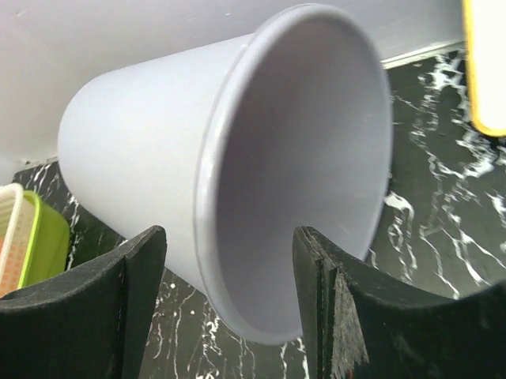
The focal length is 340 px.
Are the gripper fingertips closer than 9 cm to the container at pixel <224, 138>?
yes

